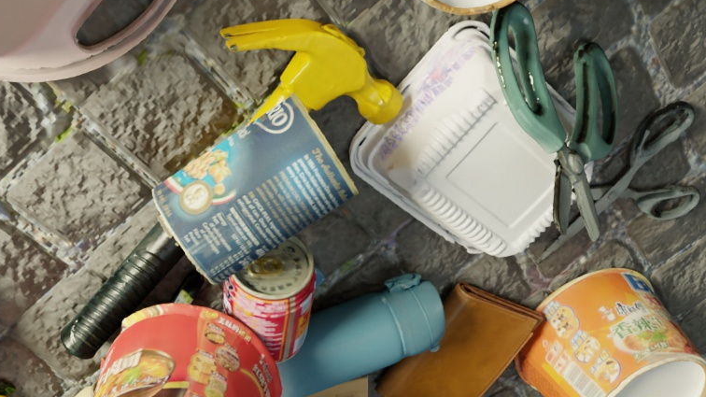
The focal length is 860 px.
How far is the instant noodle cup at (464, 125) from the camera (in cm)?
63.2
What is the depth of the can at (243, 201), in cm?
54.3
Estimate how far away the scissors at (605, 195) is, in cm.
72.0
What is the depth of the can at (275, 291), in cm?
63.3
